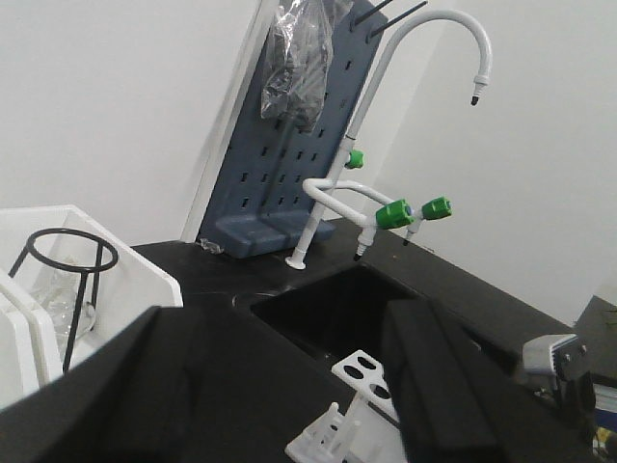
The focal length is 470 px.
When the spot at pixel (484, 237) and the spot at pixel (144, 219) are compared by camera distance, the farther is the spot at pixel (484, 237).
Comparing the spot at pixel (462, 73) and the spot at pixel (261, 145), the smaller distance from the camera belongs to the spot at pixel (261, 145).
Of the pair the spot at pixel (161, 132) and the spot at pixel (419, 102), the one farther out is the spot at pixel (419, 102).
